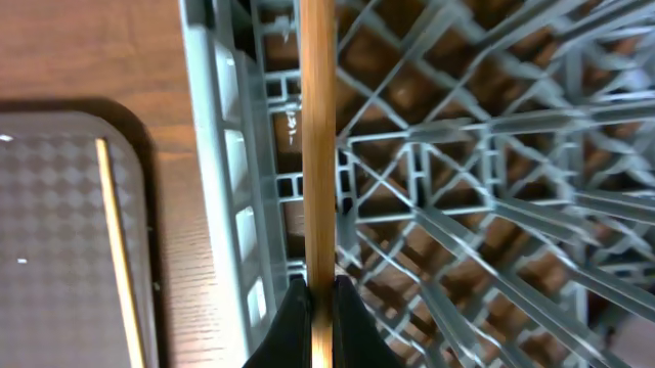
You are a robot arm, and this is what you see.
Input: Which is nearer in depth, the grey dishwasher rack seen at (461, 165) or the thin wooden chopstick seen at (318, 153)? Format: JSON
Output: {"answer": "thin wooden chopstick"}
